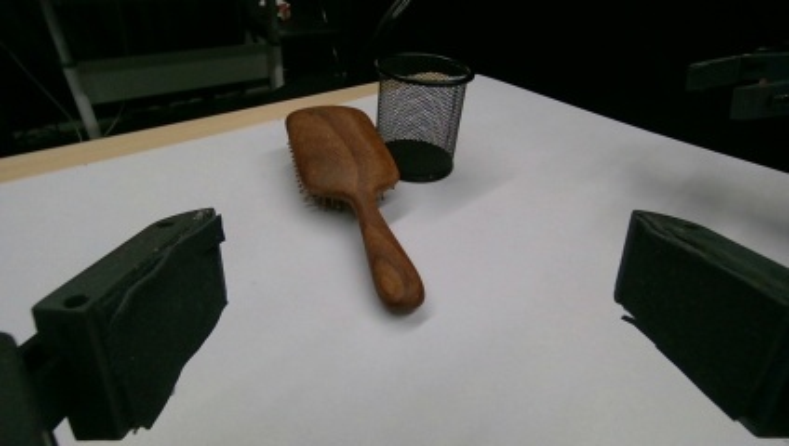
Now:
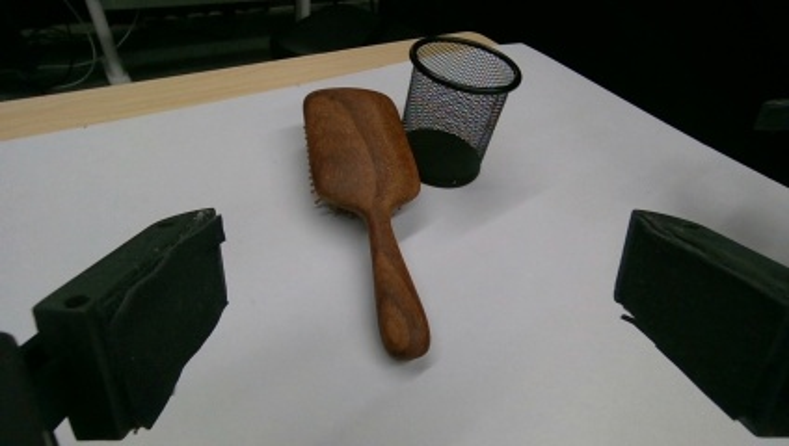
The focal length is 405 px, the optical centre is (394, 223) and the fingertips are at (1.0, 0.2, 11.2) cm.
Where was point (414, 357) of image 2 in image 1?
[410, 310]
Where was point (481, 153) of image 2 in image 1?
[450, 151]
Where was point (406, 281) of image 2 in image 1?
[395, 244]
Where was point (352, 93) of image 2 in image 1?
[328, 109]
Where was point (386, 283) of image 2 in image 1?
[376, 247]
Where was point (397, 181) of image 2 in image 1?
[377, 169]
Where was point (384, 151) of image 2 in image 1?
[362, 147]
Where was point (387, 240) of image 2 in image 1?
[374, 215]
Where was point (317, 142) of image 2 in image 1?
[301, 147]
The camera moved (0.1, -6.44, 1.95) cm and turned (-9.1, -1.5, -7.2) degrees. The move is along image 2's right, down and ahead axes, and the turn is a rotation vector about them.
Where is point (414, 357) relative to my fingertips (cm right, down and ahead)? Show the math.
Same point in image 1: (410, 310)
Lens distortion: small
Without the rotation = (410, 310) rotated by (9.1, 1.5, 7.2) degrees = (413, 247)
Disparity in y = 247 - 357 = -110 px
Pixels from centre = 247 - 223 = 24 px
Depth = (focal length * move down - pixels from centre * move ahead) / disparity = (405 * (-6.44) - 24 * 1.95) / (-110) = (-2608.2 - 46.8) / (-110) = -2655 / (-110) = 24.1 cm
Right of the camera = (x - centre x) * depth / focal length = (414 - 394) * 24.1 / 405 = 1.2 cm
Down from the camera = (y - centre y) * depth / focal length = (357 - 223) * 24.1 / 405 = 8.0 cm
Offset = (right, down, depth) - fingertips = (1.2, 8.0, 24.1) - (1.0, 0.2, 11.2) = (0.2, 7.8, 12.9) cm
Between the fingers? no
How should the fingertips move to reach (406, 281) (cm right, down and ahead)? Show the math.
Same point in image 1: (395, 244)
Lens distortion: small
Without the rotation = (395, 244) rotated by (9.1, 1.5, 7.2) degrees = (407, 180)
Disparity in y = 180 - 281 = -101 px
Pixels from centre = 180 - 223 = -43 px
Depth = (focal length * move down - pixels from centre * move ahead) / disparity = (405 * (-6.44) - (-43) * 1.95) / (-101) = (-2608.2 - (-83.85)) / (-101) = -2524.35 / (-101) = 25.0 cm
Right of the camera = (x - centre x) * depth / focal length = (406 - 394) * 25.0 / 405 = 0.7 cm
Down from the camera = (y - centre y) * depth / focal length = (281 - 223) * 25.0 / 405 = 3.6 cm
Offset = (right, down, depth) - fingertips = (0.7, 3.6, 25.0) - (1.0, 0.2, 11.2) = (-0.3, 3.4, 13.8) cm
Between the fingers? no
